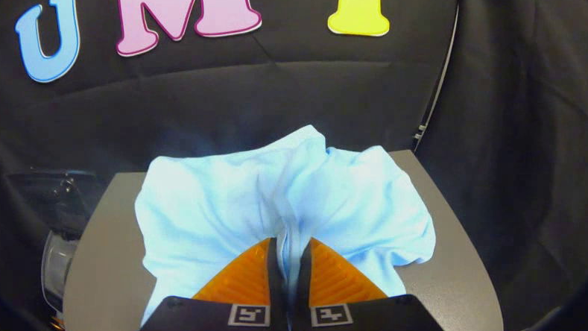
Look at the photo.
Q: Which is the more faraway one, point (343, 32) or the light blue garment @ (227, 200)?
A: Point (343, 32).
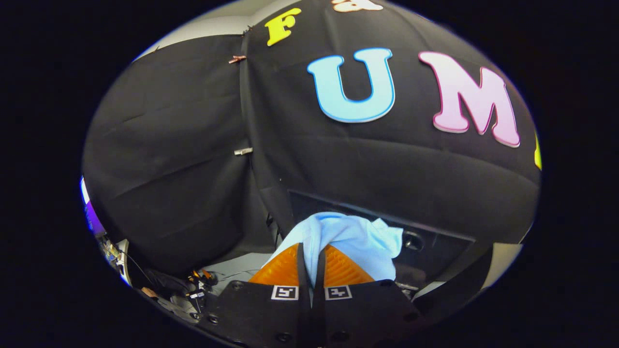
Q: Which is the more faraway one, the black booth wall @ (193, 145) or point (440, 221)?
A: The black booth wall @ (193, 145).
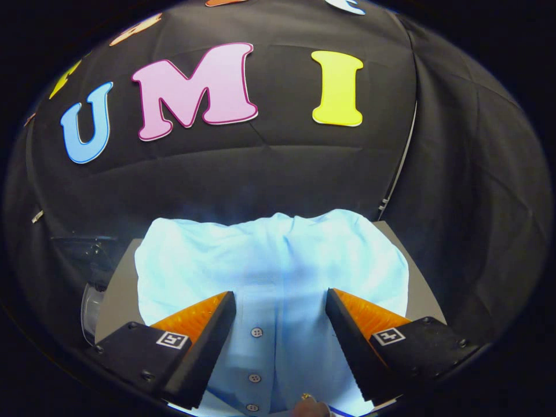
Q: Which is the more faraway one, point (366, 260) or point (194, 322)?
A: Point (366, 260).
